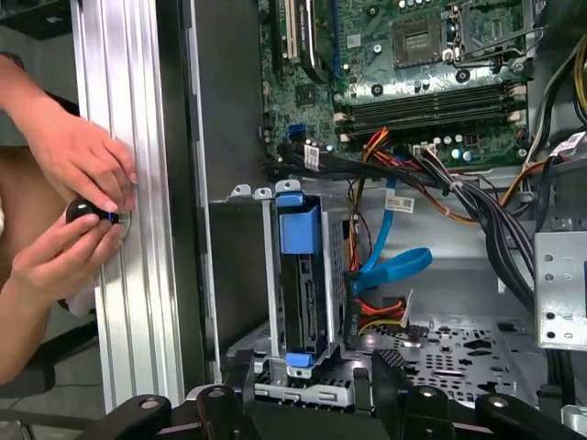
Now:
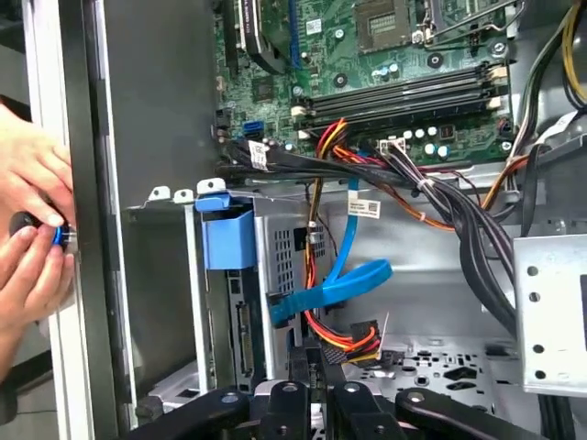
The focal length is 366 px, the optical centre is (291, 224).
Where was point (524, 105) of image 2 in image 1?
[539, 118]
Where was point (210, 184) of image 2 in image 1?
[287, 184]
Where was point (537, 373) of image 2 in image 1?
[549, 333]
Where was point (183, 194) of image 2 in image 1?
[262, 192]
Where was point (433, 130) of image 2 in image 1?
[459, 137]
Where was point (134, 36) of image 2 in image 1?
[210, 53]
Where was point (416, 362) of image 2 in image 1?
[439, 335]
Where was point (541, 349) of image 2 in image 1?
[553, 316]
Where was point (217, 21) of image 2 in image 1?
[264, 31]
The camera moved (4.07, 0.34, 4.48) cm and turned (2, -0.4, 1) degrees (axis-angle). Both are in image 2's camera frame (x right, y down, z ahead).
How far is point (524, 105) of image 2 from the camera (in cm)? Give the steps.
Match in image 1: (539, 118)
Lens distortion: small
Without the rotation = (539, 118) rotated by (-2, 0.4, -1) degrees = (539, 127)
Disparity in y = 127 - 105 = 22 px
Pixels from centre = 127 - 224 = -97 px
Depth = (focal length * move down - pixels from centre * move ahead) / disparity = (366 * 0.34 - (-97) * 4.48) / 22 = (124.44 - (-434.56)) / 22 = 559 / 22 = 25.4 cm
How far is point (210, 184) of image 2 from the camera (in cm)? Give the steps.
Match in image 1: (287, 184)
Lens distortion: small
Without the rotation = (287, 184) rotated by (-2, 0.4, -1) degrees = (289, 197)
Disparity in x = 289 - 210 = 79 px
Pixels from centre = 289 - 291 = -2 px
Depth = (focal length * move right - pixels from centre * move ahead) / disparity = (366 * 4.07 - (-2) * 4.48) / 79 = (1489.62 - (-8.96)) / 79 = 1498.58 / 79 = 19.0 cm
